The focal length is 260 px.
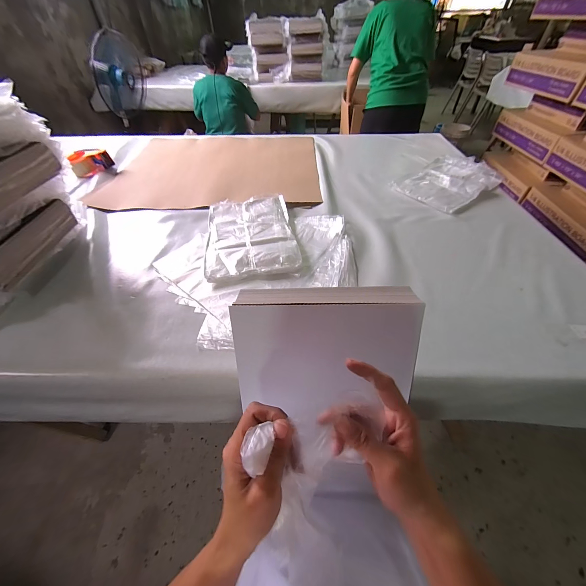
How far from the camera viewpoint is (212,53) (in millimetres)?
1563

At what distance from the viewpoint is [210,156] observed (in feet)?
3.449

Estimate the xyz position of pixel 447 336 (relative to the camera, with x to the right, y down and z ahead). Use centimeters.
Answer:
(29.4, 8.2, 49.5)

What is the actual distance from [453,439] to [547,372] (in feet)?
2.633

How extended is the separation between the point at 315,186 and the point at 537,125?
4.280ft

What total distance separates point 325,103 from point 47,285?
2.217 metres

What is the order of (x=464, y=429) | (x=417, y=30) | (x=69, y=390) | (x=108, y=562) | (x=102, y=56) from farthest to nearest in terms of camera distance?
(x=102, y=56) → (x=417, y=30) → (x=464, y=429) → (x=108, y=562) → (x=69, y=390)

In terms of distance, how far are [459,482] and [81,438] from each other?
150.7 centimetres

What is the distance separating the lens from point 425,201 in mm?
794

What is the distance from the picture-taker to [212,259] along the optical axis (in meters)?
0.624

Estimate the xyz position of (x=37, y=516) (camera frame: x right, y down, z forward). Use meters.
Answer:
(-0.904, 0.790, 0.916)

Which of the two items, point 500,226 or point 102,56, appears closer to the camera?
point 500,226

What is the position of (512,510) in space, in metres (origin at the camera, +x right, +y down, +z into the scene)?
(0.785, 0.778, 0.928)

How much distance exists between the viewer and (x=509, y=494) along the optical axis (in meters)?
0.958

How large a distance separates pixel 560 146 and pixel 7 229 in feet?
6.455

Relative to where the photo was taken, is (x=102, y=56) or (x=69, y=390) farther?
(x=102, y=56)

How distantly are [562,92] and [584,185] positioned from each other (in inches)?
16.37

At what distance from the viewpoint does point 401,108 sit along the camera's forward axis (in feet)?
4.791

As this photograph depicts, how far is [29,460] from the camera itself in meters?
0.994

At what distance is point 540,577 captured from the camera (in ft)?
2.715

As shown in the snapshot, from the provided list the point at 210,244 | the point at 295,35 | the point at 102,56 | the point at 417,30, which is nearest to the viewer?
the point at 210,244

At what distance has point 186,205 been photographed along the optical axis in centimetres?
83.3
